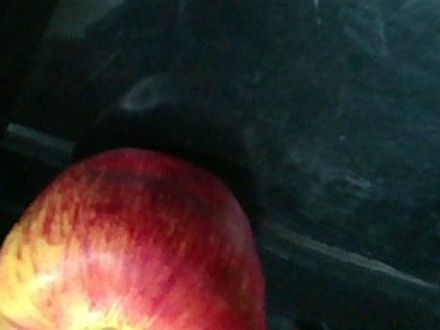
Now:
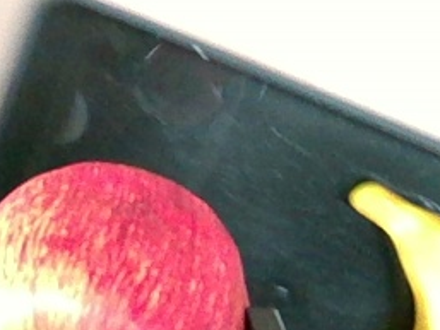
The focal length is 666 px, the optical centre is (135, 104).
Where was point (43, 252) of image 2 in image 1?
moved
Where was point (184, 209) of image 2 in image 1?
moved
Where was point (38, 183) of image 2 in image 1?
moved
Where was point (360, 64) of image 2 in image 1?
out of view
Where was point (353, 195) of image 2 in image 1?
out of view
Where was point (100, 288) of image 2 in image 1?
moved
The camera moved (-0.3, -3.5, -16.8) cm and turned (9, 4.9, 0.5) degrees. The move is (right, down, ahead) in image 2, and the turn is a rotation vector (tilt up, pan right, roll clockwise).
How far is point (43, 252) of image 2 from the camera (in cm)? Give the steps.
Same point in image 1: it moved, so can't triangulate
Depth by eye ~ 12.9 cm
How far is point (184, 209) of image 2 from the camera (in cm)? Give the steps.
Same point in image 1: it moved, so can't triangulate
Depth by eye ~ 15.3 cm
